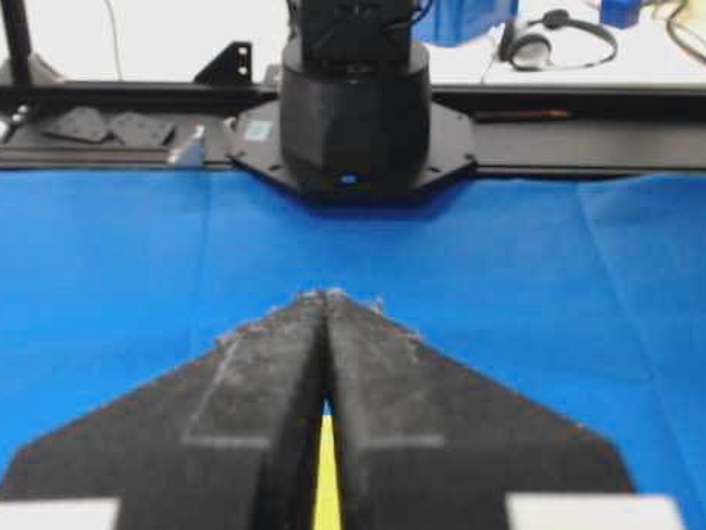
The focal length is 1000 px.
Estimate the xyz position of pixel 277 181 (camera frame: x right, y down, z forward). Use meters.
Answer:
(-0.053, -0.059, 0.706)

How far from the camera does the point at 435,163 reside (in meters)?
0.722

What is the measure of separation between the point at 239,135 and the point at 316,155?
3.33 inches

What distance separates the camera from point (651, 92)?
83.7 centimetres

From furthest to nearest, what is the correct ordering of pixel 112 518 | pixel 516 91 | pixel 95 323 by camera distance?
pixel 516 91 → pixel 95 323 → pixel 112 518

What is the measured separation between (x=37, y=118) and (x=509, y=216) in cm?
41.2

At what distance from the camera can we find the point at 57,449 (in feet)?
0.280

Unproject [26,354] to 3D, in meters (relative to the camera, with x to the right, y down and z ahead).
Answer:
(-0.186, 0.051, 0.565)

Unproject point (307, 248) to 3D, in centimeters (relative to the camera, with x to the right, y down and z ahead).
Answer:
(-3.0, -1.1, 65.4)

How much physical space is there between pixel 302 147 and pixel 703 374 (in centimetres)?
32.0

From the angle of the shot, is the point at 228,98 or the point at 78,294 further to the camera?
the point at 228,98

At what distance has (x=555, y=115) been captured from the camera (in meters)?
0.839

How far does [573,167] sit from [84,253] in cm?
36.2

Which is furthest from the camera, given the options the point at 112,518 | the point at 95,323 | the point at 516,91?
the point at 516,91

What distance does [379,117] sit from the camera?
68.4 cm

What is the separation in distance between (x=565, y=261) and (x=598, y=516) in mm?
579

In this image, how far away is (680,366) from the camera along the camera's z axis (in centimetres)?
55.0

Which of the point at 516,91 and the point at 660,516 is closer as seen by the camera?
the point at 660,516

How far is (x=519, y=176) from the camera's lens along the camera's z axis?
0.749 meters

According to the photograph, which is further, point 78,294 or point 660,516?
point 78,294

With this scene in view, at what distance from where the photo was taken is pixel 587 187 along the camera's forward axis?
728mm

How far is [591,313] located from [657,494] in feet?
1.734

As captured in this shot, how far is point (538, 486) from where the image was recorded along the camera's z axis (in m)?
0.081
